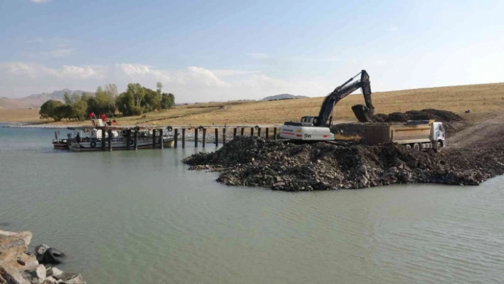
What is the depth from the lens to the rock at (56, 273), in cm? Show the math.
Edges: (46, 270), (62, 274)
Physical size across the line of sight ≈ 34.2 cm
Apparent size = √((62 - 46)² + (274 - 270)²) = 16 px
Focal length ≈ 420 px
Distance from the camera = focal length × physical size / apparent size = 420 × 34.2 / 16 = 897.8 cm
